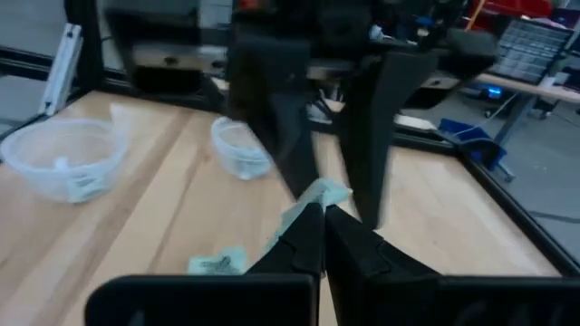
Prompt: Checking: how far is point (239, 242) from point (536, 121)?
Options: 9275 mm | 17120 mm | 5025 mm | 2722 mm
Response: 5025 mm

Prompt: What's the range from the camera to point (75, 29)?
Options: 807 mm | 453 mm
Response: 453 mm

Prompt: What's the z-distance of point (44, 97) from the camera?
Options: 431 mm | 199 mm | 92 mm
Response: 431 mm

